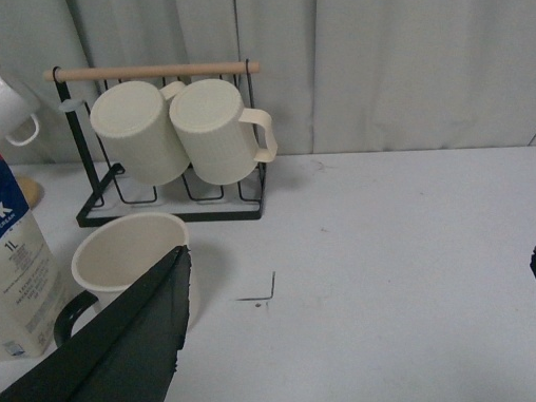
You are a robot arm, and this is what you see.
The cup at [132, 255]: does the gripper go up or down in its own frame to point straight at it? down
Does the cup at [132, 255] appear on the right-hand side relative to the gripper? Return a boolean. false
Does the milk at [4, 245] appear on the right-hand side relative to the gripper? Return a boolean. false
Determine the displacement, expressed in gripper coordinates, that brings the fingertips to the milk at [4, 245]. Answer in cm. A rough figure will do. 24 left, 15 down and 16 forward
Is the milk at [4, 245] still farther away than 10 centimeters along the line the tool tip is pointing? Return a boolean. true
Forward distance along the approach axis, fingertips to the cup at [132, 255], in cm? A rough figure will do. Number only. 21
